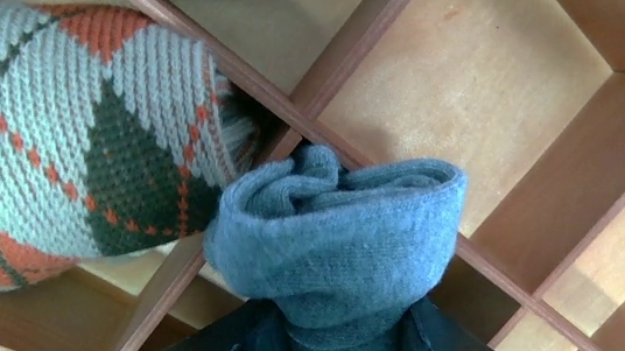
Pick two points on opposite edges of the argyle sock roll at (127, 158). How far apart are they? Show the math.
True span ≈ 5.2 cm
Edge pixels: (127, 9), (127, 253)
Span in the image = 253 − 9 = 244 px
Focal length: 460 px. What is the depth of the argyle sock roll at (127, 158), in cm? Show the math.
Depth = focal length × true span / span in the image = 460 × 5.2 / 244 = 9.8 cm
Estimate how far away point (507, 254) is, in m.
0.15
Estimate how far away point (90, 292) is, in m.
0.14
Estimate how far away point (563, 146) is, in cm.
15.7
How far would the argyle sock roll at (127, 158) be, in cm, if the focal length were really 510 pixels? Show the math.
Depth = focal length × true span / span in the image = 510 × 5.2 / 244 = 10.9 cm
